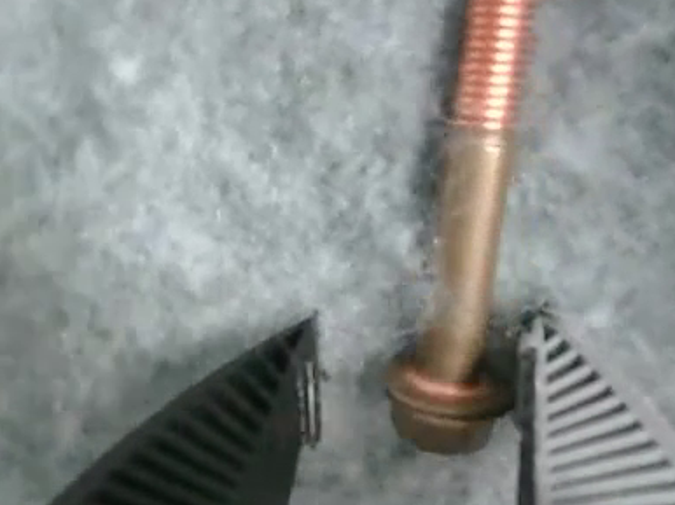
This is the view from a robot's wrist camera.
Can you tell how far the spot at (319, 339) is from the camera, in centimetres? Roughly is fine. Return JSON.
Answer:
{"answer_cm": 13}
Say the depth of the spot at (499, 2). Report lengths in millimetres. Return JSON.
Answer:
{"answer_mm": 103}
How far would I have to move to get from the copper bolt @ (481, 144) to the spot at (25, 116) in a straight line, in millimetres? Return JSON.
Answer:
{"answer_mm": 70}
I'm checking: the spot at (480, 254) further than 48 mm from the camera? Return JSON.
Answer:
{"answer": true}
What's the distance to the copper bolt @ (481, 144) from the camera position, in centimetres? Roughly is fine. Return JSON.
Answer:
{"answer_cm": 11}
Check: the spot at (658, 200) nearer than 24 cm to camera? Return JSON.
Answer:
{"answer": true}
